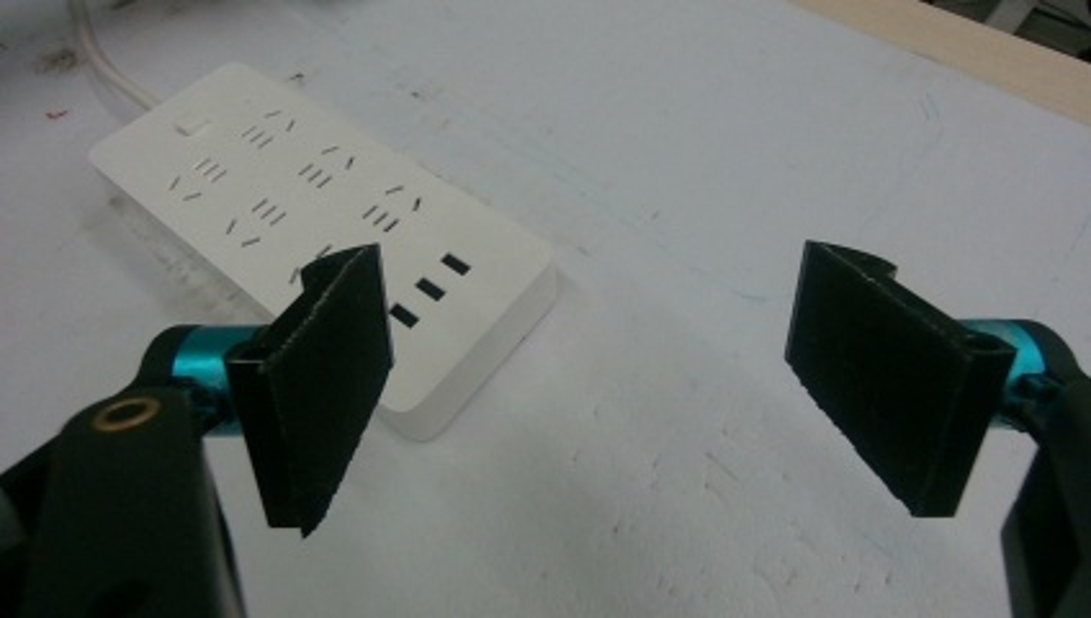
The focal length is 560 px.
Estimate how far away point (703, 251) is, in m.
0.244
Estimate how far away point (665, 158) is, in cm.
27.5
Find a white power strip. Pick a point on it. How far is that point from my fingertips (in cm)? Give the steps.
Where the fingertips would meet: at (589, 341), depth ≈ 11.2 cm
White power strip: at (271, 186), depth ≈ 23.8 cm
Ahead = object depth - fingertip depth = 23.8 - 11.2 = 12.6 cm
Right of the fingertips ≈ -12.6 cm
Down from the fingertips ≈ -5.8 cm
Distance = √(ahead² + right² + down²) = √(12.6² + (-12.6)² + (-5.8)²) = 18.7 cm
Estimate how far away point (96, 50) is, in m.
0.344
